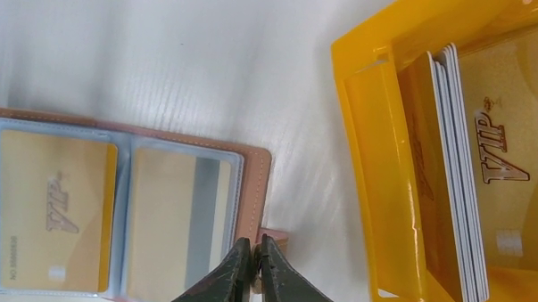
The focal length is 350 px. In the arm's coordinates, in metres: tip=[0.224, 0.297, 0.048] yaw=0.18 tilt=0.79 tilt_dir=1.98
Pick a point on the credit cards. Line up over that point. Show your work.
Credit cards: at (460, 175)
Where the gripper would land: (272, 228)
Offset right in the picture ≈ 0.072 m
Offset up in the picture ≈ 0.032 m
Picture right, in the arm's axes = (cos(yaw), sin(yaw)) = (cos(0.18), sin(0.18)) = (0.984, 0.179)
Picture up, in the arm's axes = (-sin(yaw), cos(yaw)) = (-0.179, 0.984)
Move = offset right · picture right + offset up · picture up = 0.072 · (0.984, 0.179) + 0.032 · (-0.179, 0.984) = (0.065, 0.044) m
New position = tip + move = (0.224, 0.297) + (0.065, 0.044) = (0.289, 0.341) m
Distance to move = √(0.065² + 0.044²) = 0.078 m
Lined up before moving (within 0.02 m)? 0.078 ≥ 0.02, so no
